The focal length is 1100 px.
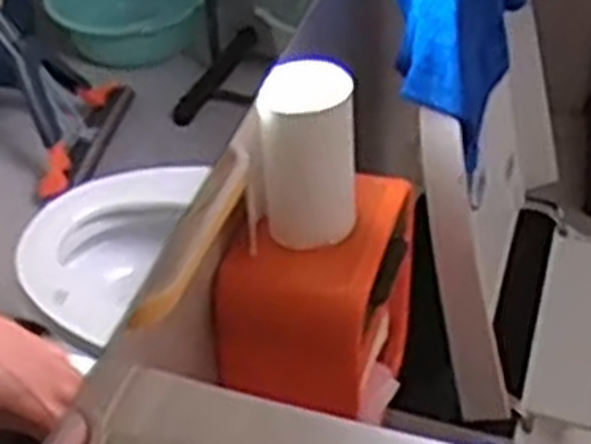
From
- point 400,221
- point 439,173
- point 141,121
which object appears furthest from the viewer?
point 141,121

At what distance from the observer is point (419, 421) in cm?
113.6

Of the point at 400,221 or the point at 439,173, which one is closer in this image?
the point at 400,221

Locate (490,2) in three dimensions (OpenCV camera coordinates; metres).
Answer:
(0.193, -0.217, 1.078)

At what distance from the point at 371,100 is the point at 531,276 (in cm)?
32.0

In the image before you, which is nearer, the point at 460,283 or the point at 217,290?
the point at 217,290

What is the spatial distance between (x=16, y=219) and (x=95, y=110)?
357 mm

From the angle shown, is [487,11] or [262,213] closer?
[262,213]

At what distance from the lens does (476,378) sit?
1.099 metres

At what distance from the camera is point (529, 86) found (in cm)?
127.4

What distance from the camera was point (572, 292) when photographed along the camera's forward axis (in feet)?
4.275

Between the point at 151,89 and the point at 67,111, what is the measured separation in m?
0.437

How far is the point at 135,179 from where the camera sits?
1.437 m

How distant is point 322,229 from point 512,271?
54.9 cm

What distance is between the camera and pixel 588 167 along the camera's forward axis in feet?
6.609

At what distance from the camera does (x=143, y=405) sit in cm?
68.0

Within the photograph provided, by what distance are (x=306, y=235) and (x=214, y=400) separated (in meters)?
0.199

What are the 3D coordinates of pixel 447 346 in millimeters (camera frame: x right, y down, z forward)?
(149, 121, 1080)

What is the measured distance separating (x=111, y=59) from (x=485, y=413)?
5.319 feet

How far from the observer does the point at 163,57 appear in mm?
2501

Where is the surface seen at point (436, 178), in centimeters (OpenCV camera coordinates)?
(12.5, -3.9, 97.1)

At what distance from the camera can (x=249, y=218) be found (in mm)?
850

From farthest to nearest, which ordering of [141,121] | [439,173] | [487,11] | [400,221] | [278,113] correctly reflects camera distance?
[141,121] → [487,11] → [439,173] → [400,221] → [278,113]
